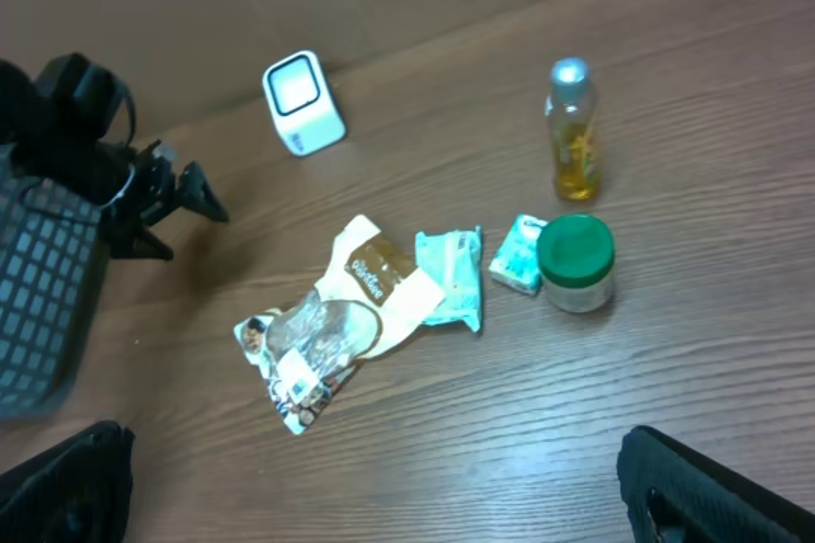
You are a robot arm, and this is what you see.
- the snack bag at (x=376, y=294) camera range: 53.5 centimeters
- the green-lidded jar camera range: 42.8 centimeters
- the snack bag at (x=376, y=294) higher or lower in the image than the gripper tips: Higher
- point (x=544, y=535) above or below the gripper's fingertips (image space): Below
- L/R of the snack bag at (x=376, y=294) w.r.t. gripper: Left
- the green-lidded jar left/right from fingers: 16.5 centimeters to the right
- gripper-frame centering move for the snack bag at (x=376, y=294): 1.4 centimeters to the left; 17.6 centimeters down
